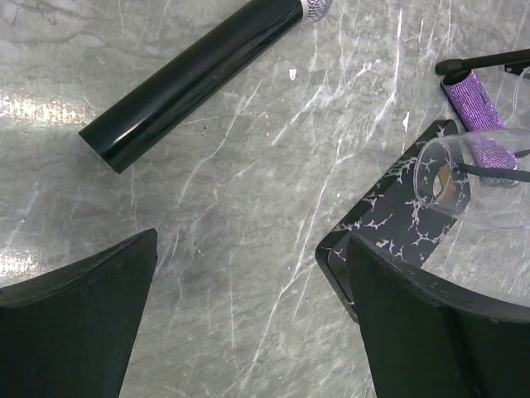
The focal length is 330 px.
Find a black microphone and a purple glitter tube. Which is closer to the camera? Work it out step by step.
Black microphone: pixel (126, 132), depth ≈ 20.6 cm
Purple glitter tube: pixel (474, 107), depth ≈ 41.9 cm
Depths: 20.6 < 41.9
Answer: black microphone
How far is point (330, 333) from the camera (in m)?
0.383
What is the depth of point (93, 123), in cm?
20.0
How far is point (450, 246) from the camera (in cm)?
49.8
